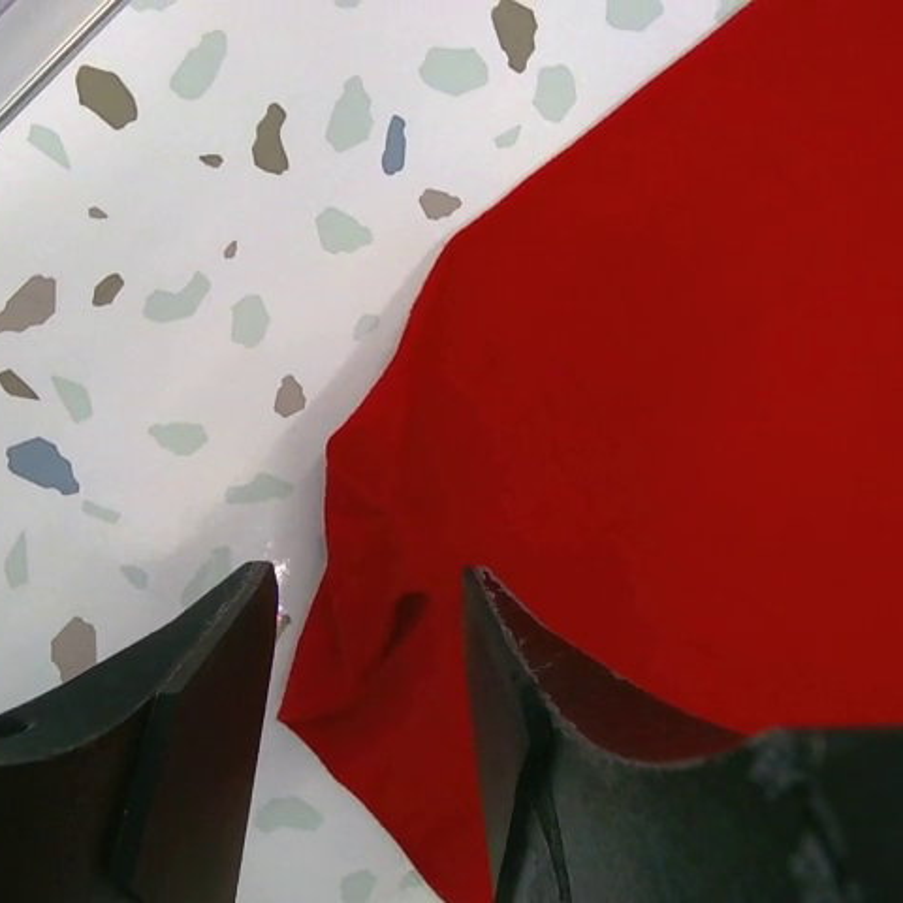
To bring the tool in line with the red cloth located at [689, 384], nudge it right.
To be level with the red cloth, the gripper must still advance 65 mm.
